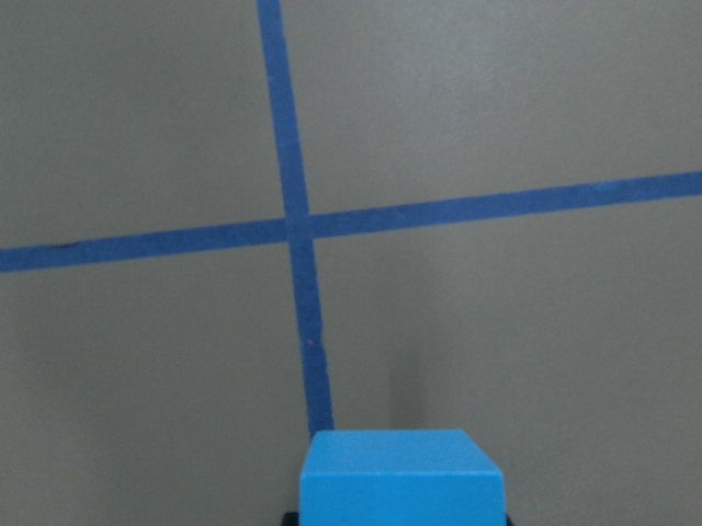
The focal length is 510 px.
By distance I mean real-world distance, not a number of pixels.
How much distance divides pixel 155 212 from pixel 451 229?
0.120 meters

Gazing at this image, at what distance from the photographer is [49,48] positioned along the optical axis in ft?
0.696

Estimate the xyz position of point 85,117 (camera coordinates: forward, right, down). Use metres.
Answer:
(0.209, -0.110, -0.060)

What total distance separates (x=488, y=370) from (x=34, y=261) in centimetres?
18.7

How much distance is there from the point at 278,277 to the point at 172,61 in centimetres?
10.1

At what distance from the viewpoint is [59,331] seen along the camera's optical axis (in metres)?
0.201

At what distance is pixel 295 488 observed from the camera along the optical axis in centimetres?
19.6

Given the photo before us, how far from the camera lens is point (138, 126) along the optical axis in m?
0.209

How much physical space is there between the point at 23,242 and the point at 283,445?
13.3cm

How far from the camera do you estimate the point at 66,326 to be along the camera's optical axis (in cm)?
20.2

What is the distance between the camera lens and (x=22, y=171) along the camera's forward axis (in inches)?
8.16

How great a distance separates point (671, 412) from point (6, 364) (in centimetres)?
26.4

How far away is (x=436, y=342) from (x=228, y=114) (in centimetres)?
12.6

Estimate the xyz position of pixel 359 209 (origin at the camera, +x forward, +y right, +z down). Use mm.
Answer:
(206, 3, -21)

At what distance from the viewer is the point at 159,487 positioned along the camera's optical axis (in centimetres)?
19.6

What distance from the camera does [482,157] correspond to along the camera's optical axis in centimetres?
20.8

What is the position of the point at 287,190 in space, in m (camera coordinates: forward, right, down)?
(0.207, -0.026, -0.029)

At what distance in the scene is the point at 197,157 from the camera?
20.8cm
